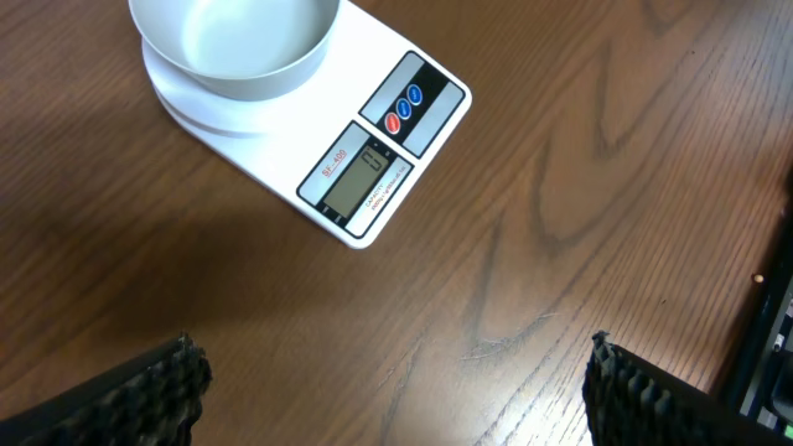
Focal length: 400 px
Give the straight-line distance between the white scale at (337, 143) and the tool tip. Use m.
Answer:
0.210m.
